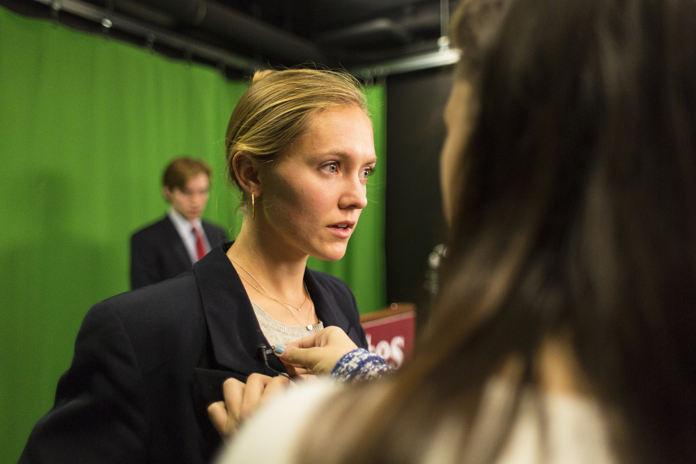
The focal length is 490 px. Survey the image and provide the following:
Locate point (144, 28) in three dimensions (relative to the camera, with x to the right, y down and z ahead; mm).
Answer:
(-1218, -1220, 2914)

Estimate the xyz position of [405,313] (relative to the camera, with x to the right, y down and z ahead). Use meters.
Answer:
(0.24, 0.34, 2.05)

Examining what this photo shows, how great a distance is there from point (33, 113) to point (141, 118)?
605 mm

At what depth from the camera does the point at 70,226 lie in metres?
2.58

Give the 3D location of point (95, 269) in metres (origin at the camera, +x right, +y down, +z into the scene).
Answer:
(-1.39, 0.21, 2.68)

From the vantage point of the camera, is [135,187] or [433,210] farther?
[433,210]

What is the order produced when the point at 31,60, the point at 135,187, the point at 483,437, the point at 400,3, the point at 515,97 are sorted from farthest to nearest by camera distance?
1. the point at 400,3
2. the point at 135,187
3. the point at 31,60
4. the point at 515,97
5. the point at 483,437

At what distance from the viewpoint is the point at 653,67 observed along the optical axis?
1.26ft

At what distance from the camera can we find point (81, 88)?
2.60 meters

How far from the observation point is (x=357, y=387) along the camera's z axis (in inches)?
15.5

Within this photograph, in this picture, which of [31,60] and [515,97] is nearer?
[515,97]

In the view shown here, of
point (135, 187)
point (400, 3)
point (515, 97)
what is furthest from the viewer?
point (400, 3)

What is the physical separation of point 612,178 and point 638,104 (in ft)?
0.20

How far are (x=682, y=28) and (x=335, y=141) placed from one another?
625 mm

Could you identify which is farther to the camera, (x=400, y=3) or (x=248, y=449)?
(x=400, y=3)

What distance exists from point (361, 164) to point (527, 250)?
0.61 metres

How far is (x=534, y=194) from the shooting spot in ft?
1.29

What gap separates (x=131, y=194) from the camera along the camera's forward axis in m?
2.87

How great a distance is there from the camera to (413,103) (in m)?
4.28

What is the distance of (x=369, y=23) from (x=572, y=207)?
3807mm

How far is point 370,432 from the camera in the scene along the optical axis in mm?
338

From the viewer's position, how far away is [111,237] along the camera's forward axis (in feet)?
9.11

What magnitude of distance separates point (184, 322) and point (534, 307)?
25.9 inches
